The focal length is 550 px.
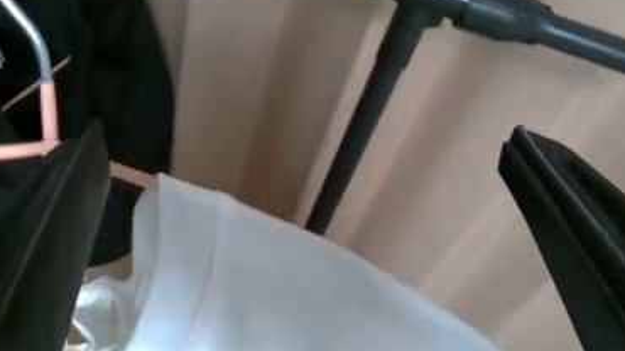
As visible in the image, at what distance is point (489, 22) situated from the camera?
1.195 feet

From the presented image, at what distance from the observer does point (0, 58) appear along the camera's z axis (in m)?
0.464

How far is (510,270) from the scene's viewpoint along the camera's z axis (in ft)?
2.731

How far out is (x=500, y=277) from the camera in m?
0.845

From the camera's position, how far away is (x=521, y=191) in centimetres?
15.3

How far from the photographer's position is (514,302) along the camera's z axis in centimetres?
88.0

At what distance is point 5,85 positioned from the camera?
0.472 m

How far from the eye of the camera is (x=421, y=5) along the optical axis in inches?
14.53

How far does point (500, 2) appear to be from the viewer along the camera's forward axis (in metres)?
0.363
